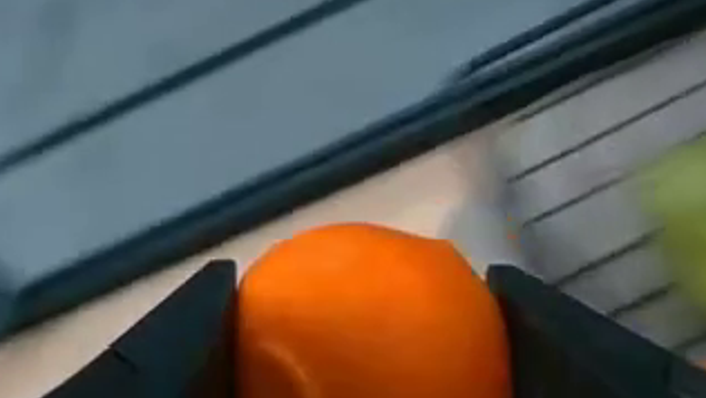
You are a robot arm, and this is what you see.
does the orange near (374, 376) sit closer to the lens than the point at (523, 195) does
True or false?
True.
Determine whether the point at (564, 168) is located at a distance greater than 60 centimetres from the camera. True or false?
False.
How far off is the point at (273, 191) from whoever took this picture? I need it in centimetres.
41 centimetres.
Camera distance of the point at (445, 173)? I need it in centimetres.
41 centimetres.
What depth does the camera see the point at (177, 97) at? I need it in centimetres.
178 centimetres.
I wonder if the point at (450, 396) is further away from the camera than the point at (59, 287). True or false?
False.
